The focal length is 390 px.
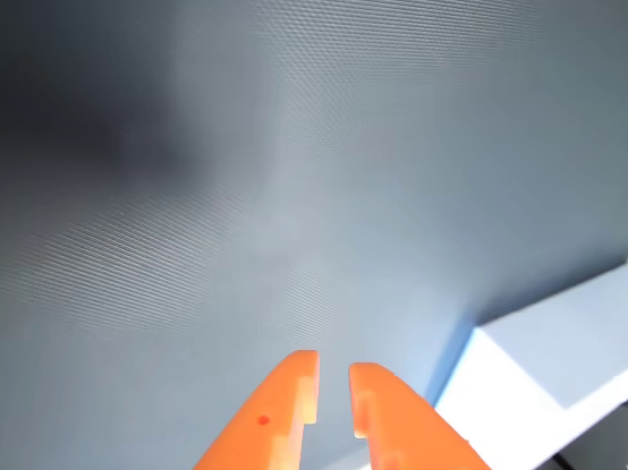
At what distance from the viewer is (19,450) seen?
0.172 m

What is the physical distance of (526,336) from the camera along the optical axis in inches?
13.12

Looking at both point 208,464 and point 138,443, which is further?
point 138,443

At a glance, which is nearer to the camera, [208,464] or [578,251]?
[208,464]

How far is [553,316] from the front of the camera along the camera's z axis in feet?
1.166

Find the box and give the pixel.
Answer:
[573, 361]

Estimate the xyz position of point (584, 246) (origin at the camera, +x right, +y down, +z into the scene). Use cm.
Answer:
(24.0, 1.0, 34.6)

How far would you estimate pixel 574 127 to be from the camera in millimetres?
235

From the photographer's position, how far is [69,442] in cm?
18.4

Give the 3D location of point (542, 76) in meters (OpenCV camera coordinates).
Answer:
(0.113, -0.078, 0.197)

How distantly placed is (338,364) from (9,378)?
17.8 cm

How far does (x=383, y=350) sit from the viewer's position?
0.281 meters

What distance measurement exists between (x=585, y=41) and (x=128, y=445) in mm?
313

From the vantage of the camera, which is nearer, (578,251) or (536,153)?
(536,153)

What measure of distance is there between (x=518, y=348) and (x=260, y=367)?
8.93 inches

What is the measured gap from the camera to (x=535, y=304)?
0.365m

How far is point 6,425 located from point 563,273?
41.5 cm

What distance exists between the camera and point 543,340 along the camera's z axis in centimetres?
33.2
